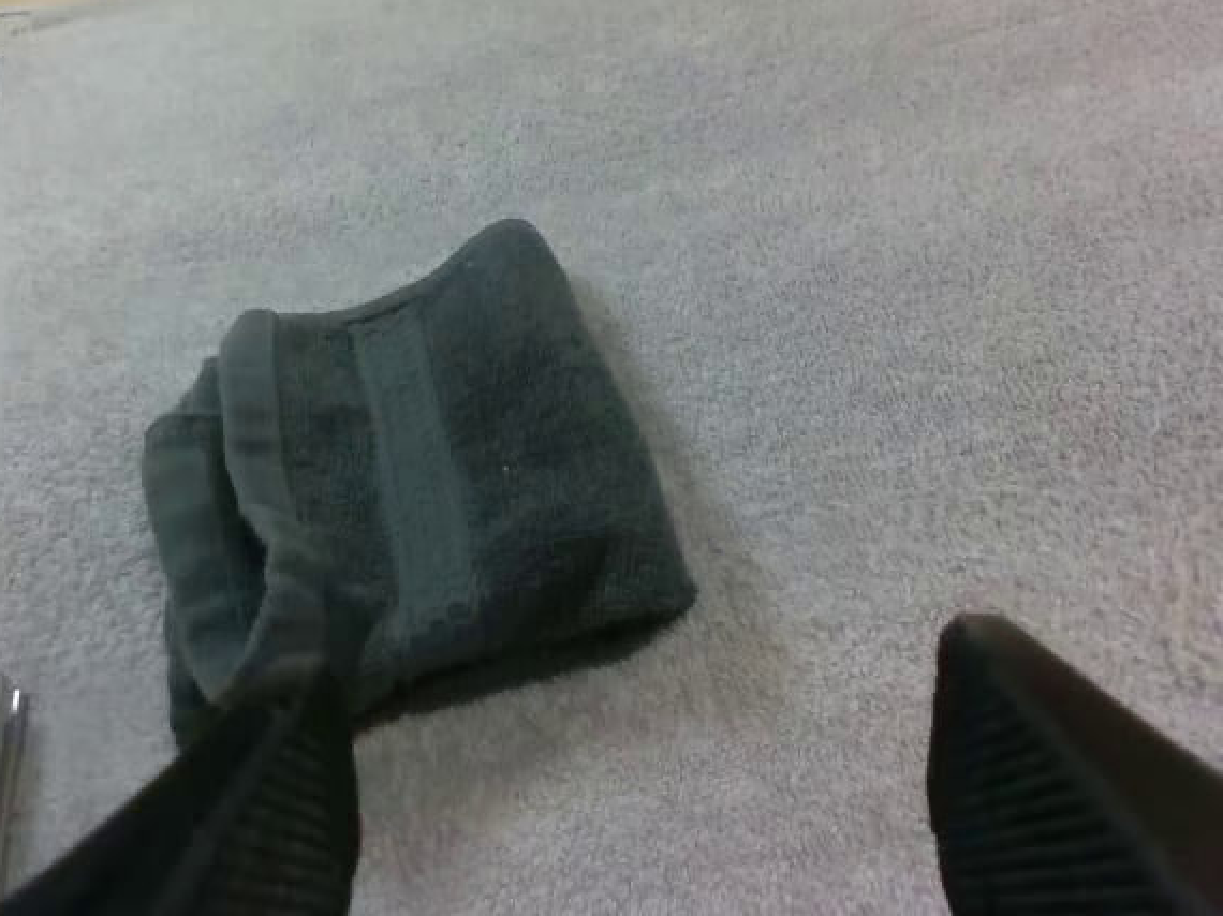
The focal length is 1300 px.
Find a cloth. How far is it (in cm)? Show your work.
Position in the image: (400, 485)
Opposite edges: (166, 571), (627, 407)
Size in pixels = √((627 - 166)² + (571 - 407)²) = 489 px
True size ≈ 13.6 cm
Depth = focal length · true size / size in pixels = 1300 · 13.6 / 489 = 36.2 cm
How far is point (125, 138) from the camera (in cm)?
55.0
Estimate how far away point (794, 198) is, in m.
0.459
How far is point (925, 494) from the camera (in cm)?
36.8
